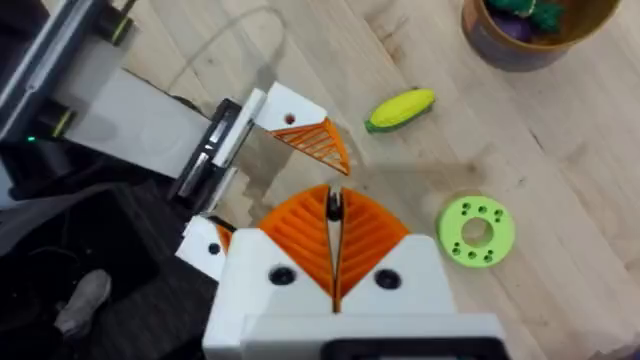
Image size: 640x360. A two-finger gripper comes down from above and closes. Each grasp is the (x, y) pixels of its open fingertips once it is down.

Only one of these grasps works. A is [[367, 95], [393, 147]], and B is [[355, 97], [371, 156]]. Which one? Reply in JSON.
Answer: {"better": "A", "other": "blocked"}

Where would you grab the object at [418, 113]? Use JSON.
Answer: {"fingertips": [[398, 138], [403, 85]]}

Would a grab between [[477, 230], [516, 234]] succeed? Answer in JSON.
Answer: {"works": true}

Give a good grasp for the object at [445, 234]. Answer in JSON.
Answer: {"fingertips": [[452, 263], [456, 193]]}

